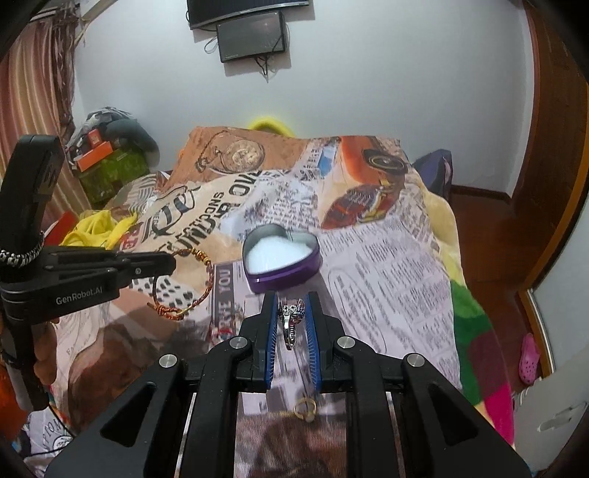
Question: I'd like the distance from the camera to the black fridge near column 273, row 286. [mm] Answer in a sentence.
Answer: This image doesn't seem to have a black fridge in it.

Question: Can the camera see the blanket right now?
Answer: Yes.

